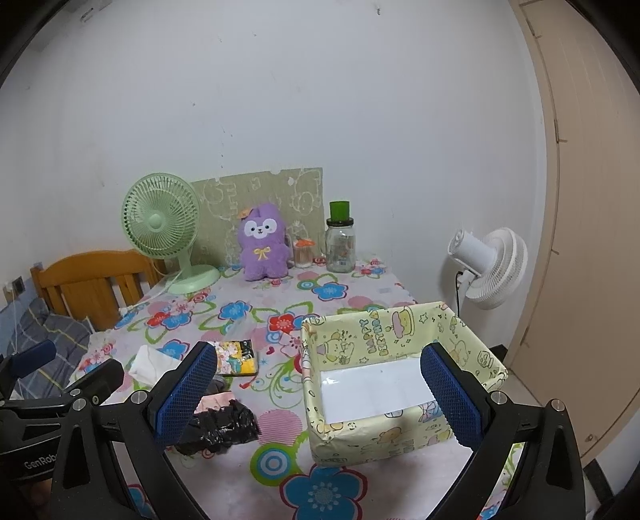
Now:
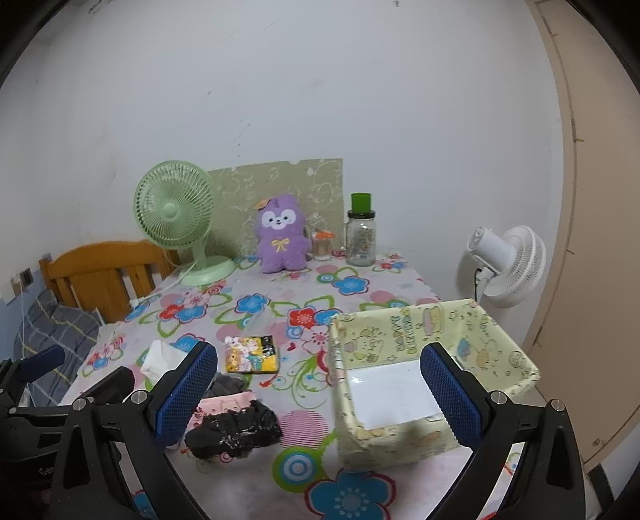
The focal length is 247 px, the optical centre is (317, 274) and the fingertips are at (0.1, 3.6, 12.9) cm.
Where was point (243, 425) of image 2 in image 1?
[221, 422]
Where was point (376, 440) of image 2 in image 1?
[335, 433]
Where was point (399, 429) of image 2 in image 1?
[358, 423]
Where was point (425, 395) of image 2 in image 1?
[397, 395]
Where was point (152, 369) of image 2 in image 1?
[139, 372]
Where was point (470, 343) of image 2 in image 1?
[441, 344]
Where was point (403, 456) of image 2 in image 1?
[369, 451]
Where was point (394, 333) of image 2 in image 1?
[364, 335]
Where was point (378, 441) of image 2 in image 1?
[338, 434]
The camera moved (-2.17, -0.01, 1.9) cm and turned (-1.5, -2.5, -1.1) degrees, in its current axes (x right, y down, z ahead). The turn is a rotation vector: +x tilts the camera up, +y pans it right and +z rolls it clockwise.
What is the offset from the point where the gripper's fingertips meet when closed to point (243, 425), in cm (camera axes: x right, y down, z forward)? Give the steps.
Match in image 1: (221, 422)
Lens distortion: too large to triangulate
Depth by eye ~ 21.1 cm
Right of the camera ~ -7.7 cm
Down from the camera ~ 15.6 cm
From the fingertips = (right, down, depth) - fingertips = (-7.7, 15.6, 21.1) - (0.1, 3.6, 12.9) = (-7.8, 12.0, 8.2) cm
Would the fingertips close on that exact spot? no
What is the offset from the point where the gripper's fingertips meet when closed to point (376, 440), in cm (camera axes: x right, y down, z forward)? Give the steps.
Match in image 1: (335, 433)
Lens distortion: too large to triangulate
Depth by eye ~ 13.6 cm
Right of the camera ~ 3.9 cm
Down from the camera ~ 11.2 cm
From the fingertips = (right, down, depth) - fingertips = (3.9, 11.2, 13.6) - (0.1, 3.6, 12.9) = (3.8, 7.6, 0.7) cm
Would the fingertips close on that exact spot? no
